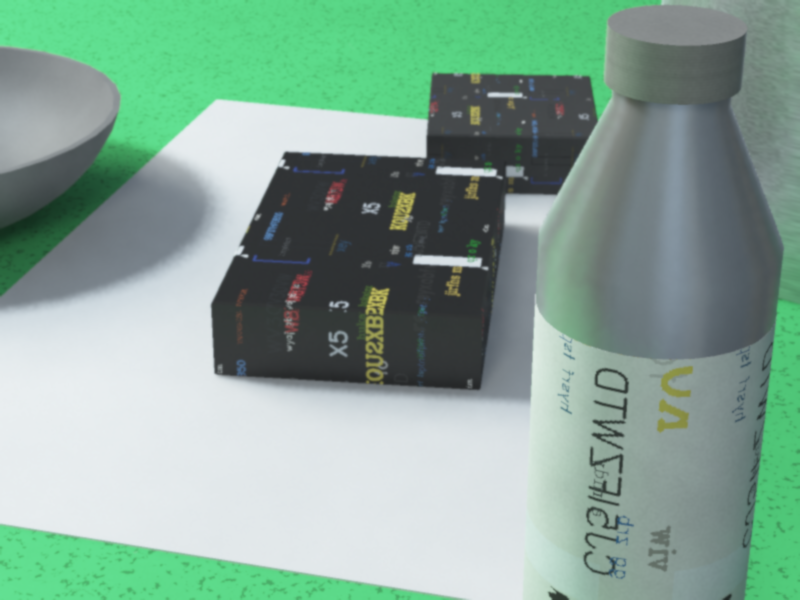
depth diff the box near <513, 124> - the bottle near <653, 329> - 34.4 centimetres
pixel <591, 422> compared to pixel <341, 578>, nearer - pixel <591, 422>
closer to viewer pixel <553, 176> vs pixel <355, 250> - pixel <355, 250>
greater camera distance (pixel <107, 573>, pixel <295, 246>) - pixel <295, 246>
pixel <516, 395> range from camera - 55.9 centimetres
